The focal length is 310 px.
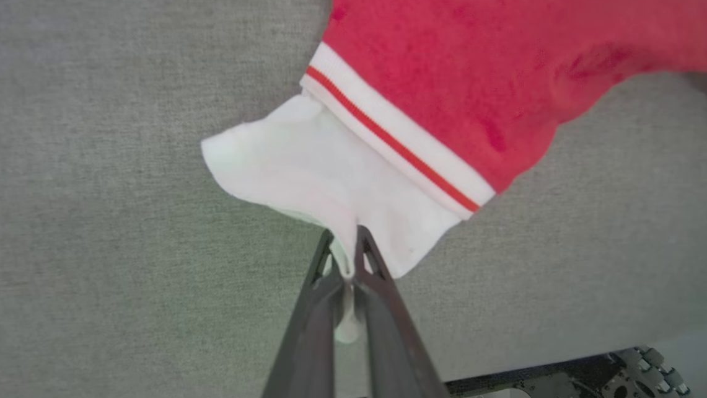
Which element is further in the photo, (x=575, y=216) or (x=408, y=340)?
(x=575, y=216)

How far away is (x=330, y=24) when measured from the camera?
0.353 ft

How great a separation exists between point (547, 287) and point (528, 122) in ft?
0.279

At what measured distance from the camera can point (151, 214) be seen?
0.414ft

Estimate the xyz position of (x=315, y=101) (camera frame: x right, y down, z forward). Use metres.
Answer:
(-0.015, -0.037, 0.112)

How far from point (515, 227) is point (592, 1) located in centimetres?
9.3

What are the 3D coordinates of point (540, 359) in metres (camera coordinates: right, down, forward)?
(0.097, 0.084, 0.159)

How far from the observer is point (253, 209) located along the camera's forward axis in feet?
0.425

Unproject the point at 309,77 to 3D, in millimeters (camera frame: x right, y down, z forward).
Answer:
(-16, -44, 110)

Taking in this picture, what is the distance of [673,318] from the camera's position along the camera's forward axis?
0.528 ft

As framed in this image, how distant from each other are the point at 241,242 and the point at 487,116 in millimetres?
112

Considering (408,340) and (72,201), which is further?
(72,201)

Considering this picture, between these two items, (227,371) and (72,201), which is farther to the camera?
(227,371)

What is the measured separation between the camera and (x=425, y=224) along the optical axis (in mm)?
120

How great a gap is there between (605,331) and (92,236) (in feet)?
0.824

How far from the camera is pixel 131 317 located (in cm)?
13.5

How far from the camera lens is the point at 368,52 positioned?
0.108 m

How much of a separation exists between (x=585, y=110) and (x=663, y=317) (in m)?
0.130

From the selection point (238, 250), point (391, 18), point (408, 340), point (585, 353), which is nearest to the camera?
point (408, 340)

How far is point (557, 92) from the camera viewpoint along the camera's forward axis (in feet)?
0.368

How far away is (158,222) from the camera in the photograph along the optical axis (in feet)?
0.416

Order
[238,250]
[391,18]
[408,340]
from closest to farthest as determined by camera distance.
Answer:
[408,340]
[391,18]
[238,250]

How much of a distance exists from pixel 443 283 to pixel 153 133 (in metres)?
0.142
